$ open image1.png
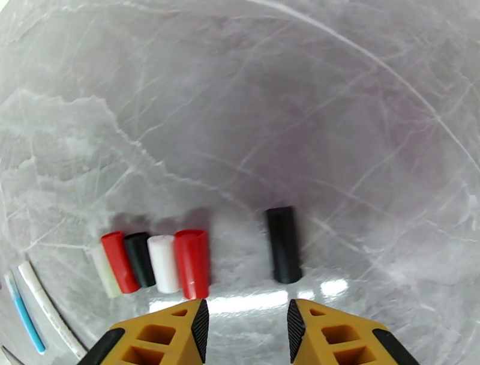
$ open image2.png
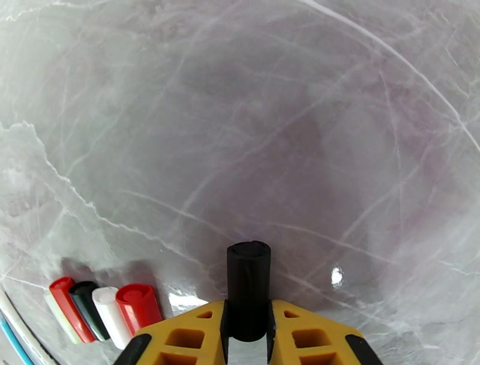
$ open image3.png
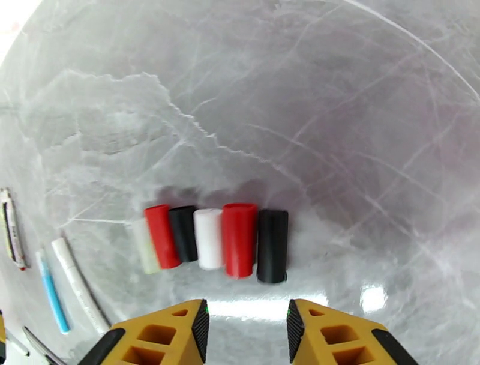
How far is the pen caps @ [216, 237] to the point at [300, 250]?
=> 1.8 inches
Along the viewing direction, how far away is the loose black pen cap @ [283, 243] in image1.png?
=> 4.9 inches
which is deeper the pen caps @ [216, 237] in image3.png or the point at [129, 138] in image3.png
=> the point at [129, 138] in image3.png
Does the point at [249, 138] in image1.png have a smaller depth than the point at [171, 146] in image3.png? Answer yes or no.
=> yes
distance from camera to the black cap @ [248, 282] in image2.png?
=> 3.2 inches
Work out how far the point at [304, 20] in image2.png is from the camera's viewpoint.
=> 2.9 inches
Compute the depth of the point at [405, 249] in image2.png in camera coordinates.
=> 3.4 inches
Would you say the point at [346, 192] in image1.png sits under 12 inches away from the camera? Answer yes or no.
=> yes
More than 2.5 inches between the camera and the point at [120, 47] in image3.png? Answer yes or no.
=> yes
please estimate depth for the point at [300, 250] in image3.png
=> 5.2 inches
